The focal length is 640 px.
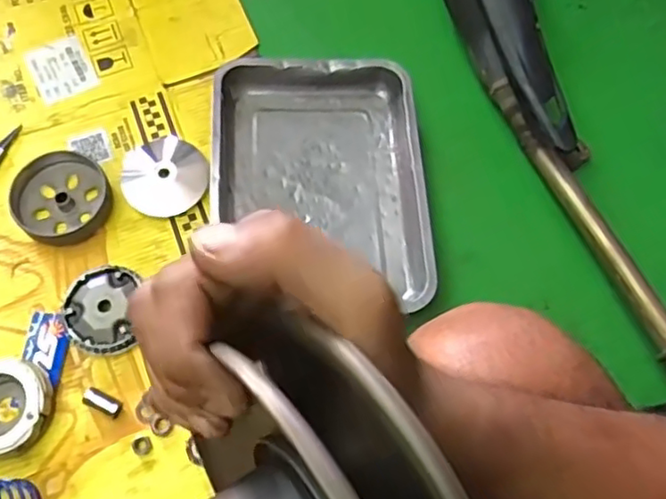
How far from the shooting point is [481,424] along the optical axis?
0.235 m

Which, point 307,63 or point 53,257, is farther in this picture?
point 307,63

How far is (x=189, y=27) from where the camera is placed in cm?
92.1

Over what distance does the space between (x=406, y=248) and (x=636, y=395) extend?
329mm

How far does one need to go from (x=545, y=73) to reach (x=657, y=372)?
38.8 cm

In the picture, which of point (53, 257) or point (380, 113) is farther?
point (380, 113)

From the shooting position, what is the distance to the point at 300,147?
859 mm

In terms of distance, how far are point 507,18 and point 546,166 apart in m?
0.201

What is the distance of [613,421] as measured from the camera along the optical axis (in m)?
0.265

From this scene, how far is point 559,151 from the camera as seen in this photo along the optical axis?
2.674 ft

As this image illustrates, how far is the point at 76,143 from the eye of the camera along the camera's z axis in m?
0.841

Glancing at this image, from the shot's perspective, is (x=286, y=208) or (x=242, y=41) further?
(x=242, y=41)

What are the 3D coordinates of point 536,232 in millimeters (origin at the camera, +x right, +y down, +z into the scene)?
(264, -23, 852)

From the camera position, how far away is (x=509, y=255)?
2.849 feet

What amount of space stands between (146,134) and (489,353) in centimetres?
66.1

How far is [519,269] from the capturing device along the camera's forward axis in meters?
0.865

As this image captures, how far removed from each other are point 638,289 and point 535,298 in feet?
0.412

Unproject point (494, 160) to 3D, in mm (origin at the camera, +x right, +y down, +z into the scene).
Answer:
(219, -121, 881)

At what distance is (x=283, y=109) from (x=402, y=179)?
0.625 ft

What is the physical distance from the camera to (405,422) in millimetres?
175

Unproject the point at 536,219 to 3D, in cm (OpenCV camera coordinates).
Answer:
(26.5, -4.0, 85.4)
